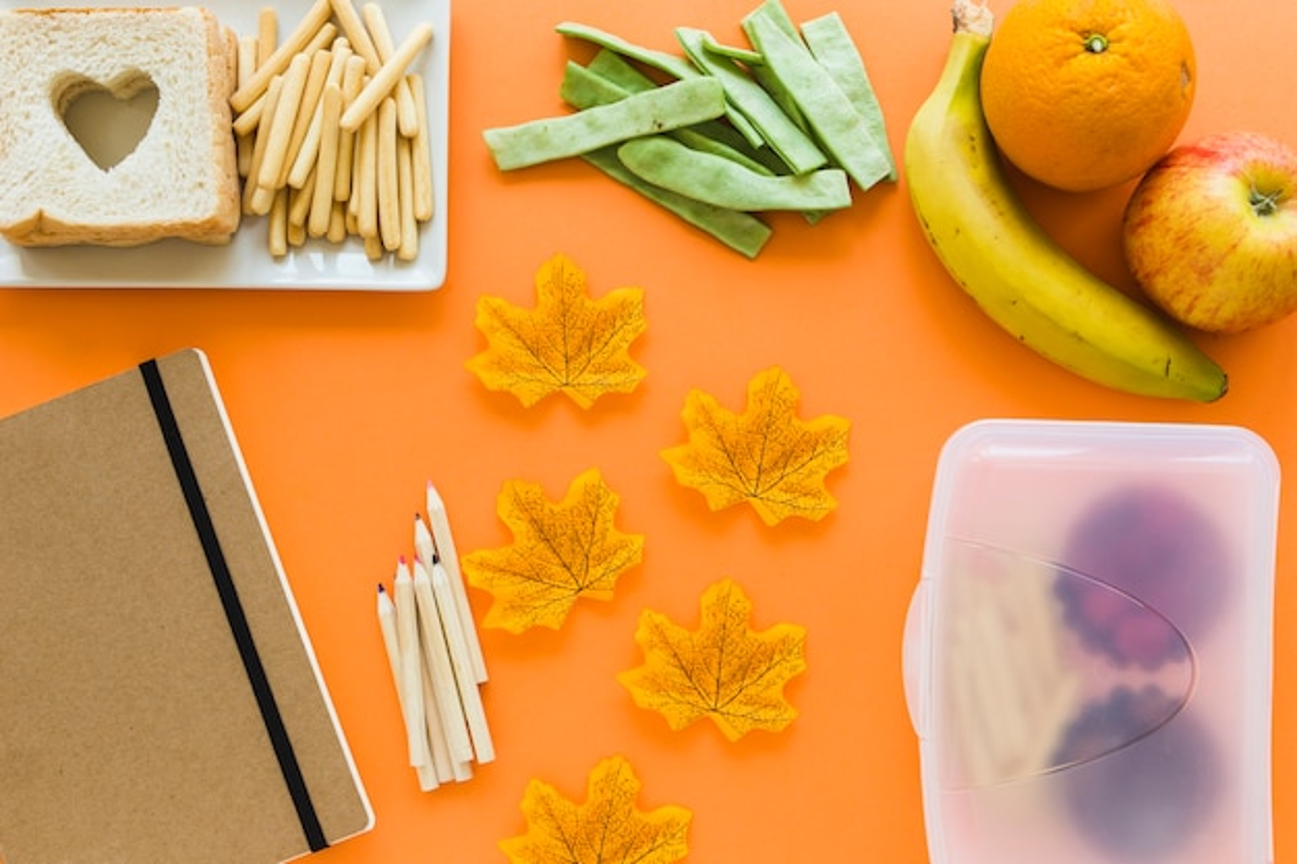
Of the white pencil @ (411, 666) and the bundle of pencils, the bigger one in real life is the bundle of pencils.
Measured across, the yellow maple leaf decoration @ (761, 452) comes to 7.3 cm.
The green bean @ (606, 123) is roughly 1.5 cm across.
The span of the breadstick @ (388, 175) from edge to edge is 0.7 cm.
